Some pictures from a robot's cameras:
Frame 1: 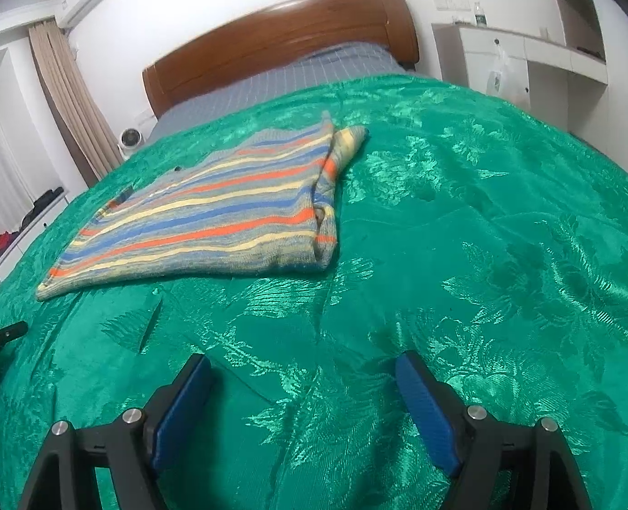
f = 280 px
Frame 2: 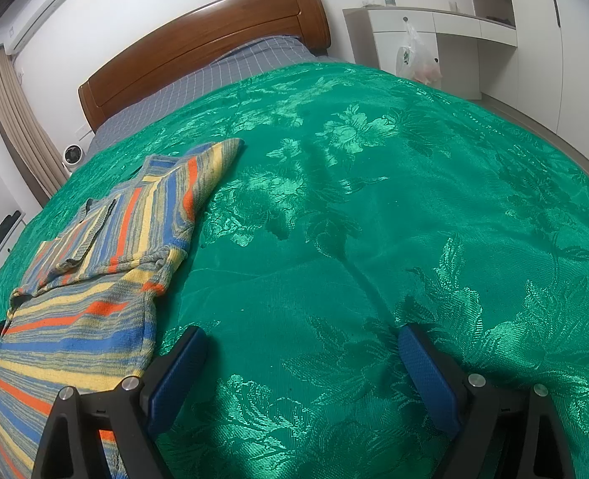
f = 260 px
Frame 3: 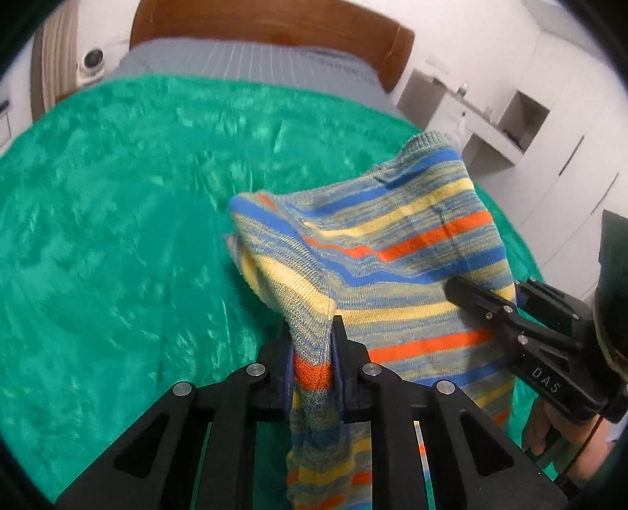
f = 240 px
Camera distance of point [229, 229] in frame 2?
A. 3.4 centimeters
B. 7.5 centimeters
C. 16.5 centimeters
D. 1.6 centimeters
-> C
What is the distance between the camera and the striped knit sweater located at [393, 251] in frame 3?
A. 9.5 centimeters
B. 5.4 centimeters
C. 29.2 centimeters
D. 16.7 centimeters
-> D
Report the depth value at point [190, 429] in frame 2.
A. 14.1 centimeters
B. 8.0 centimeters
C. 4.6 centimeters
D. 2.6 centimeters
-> B
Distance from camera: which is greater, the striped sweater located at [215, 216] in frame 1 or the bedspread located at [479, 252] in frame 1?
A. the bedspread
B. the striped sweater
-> B
